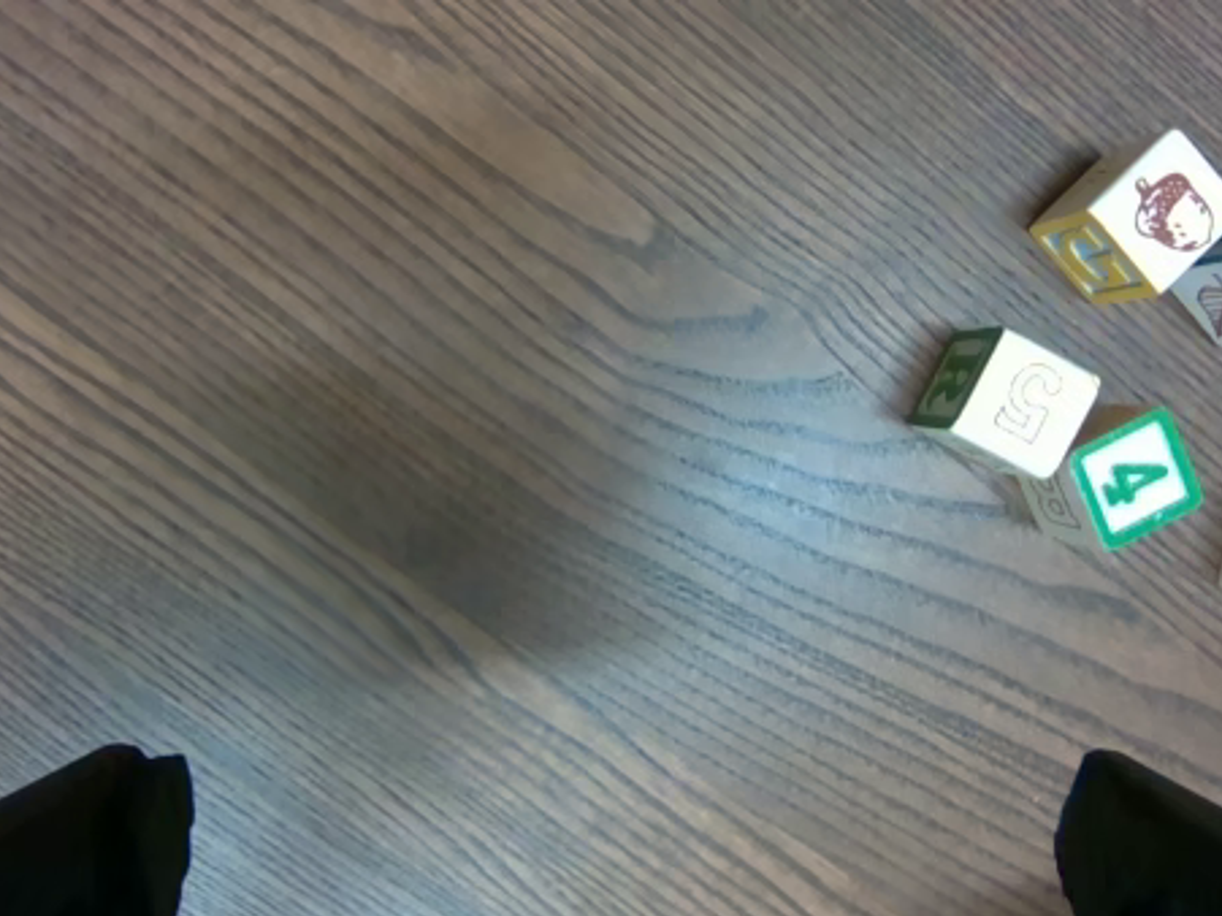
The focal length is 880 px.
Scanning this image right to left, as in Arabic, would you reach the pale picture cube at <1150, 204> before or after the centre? before
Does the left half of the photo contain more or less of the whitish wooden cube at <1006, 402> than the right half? less
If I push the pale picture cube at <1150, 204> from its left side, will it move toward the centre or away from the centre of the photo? away from the centre
